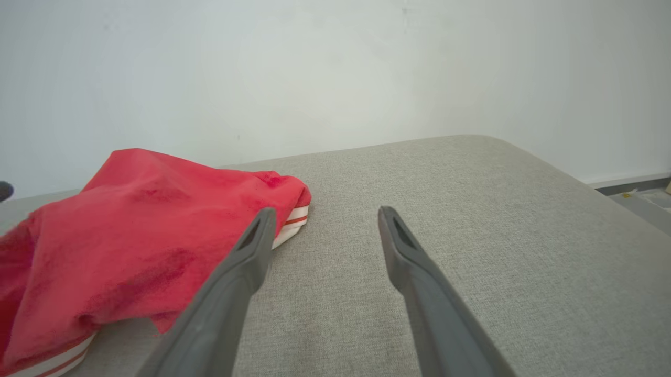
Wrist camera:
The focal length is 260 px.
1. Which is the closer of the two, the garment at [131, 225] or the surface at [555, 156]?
the garment at [131, 225]
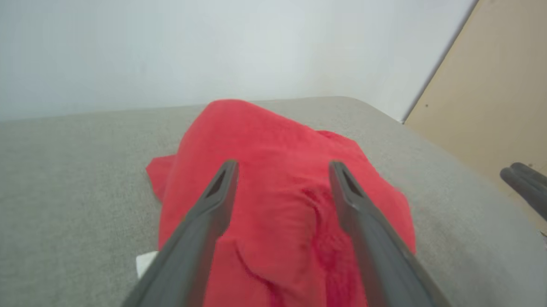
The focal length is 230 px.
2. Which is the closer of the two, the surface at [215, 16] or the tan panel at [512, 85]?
the surface at [215, 16]
